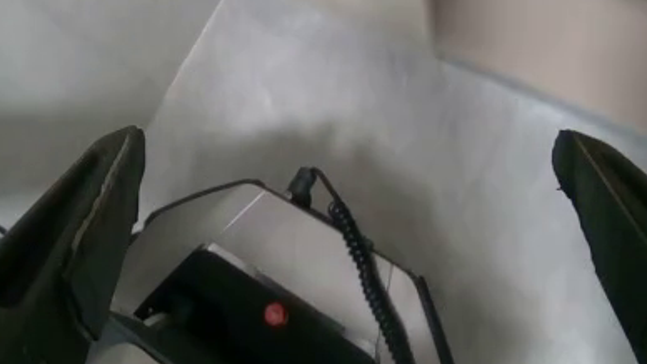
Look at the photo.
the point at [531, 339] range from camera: 781 millimeters
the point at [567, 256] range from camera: 776 millimeters
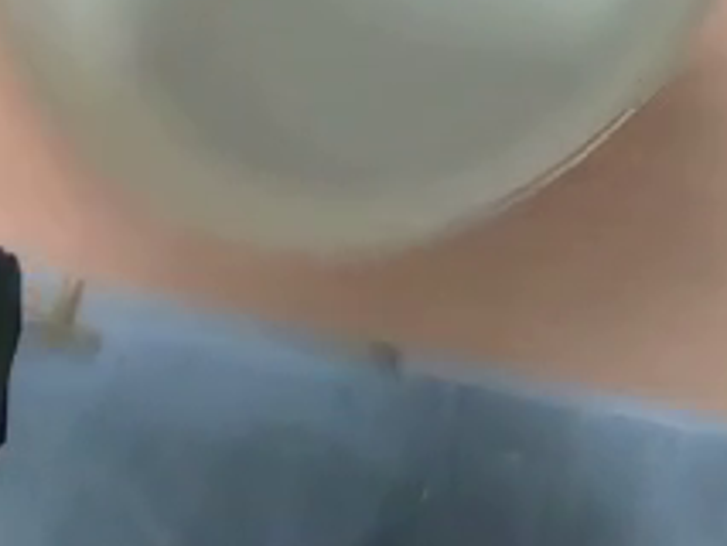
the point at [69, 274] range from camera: 245 millimeters
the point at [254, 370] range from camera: 1012 millimeters
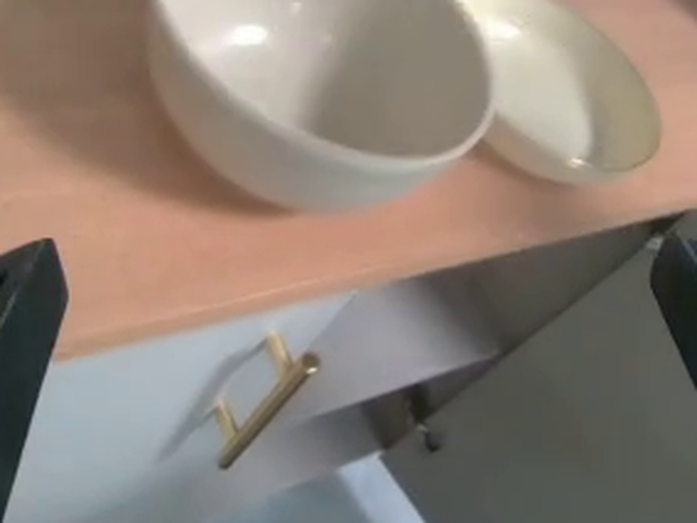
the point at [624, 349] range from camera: 751 millimeters
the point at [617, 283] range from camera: 738 millimeters
